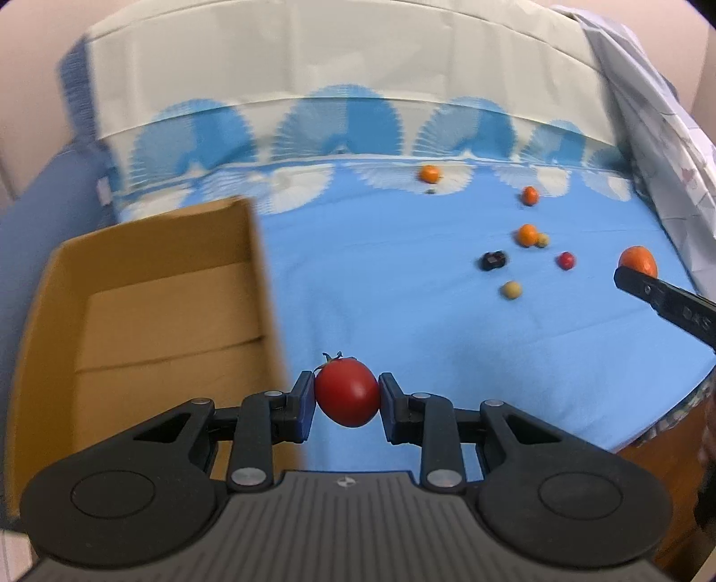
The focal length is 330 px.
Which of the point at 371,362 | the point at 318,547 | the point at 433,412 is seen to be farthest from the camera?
the point at 371,362

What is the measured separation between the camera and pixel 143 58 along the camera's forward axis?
0.404m

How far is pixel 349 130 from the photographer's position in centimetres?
60.8

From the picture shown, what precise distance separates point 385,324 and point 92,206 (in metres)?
0.553

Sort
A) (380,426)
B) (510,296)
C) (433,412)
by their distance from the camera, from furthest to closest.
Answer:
(510,296)
(380,426)
(433,412)

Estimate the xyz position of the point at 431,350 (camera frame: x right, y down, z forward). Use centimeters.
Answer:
(10.2, 6.2, 39.9)

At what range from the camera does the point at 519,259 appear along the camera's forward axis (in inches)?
19.77

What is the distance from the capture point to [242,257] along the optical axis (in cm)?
43.4

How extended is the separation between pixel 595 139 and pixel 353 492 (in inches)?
42.52

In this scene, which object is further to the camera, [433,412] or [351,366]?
[351,366]

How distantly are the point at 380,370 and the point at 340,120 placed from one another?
19.11 inches

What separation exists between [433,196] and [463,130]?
0.719 ft

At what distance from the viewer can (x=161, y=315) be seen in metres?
0.382

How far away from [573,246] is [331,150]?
51.6cm

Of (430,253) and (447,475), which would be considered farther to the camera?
(430,253)

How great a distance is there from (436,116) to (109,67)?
2.245 ft

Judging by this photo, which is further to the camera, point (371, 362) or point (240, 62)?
point (240, 62)

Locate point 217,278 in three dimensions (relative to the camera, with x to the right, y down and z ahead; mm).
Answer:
(-177, -29, 424)

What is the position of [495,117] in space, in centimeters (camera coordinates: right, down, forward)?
(33.8, -41.9, 63.2)

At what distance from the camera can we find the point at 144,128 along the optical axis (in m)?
0.486

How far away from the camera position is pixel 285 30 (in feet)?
1.477

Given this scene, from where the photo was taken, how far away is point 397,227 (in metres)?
0.534

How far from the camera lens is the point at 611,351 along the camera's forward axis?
1.276 feet
